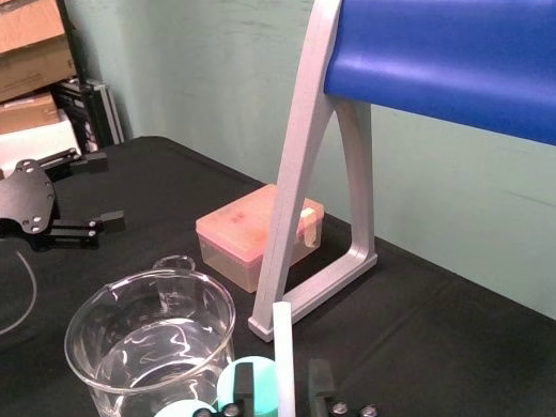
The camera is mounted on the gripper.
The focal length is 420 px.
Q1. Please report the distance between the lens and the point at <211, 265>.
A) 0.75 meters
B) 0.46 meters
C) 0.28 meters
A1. B)

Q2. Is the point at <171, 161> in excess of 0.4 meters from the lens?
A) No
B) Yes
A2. B)

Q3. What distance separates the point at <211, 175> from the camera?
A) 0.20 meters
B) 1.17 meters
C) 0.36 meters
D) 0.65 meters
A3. D)

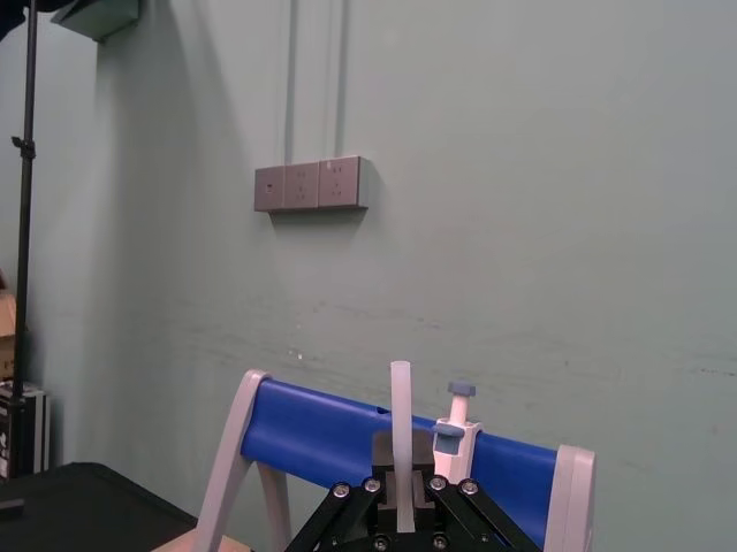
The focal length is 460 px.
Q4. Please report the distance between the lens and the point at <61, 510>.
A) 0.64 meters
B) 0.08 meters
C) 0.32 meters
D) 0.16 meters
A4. A)

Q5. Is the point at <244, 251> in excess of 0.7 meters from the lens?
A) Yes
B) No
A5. A)

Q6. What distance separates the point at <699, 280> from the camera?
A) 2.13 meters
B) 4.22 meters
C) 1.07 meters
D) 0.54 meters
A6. D)

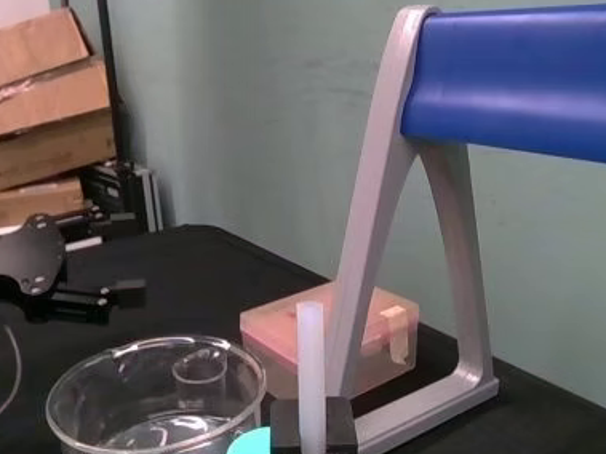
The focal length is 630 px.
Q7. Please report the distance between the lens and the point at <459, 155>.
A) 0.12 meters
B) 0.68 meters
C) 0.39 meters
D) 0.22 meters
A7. C)

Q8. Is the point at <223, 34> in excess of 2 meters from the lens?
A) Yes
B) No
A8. B)

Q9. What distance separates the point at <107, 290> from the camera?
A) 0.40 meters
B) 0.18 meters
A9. A)

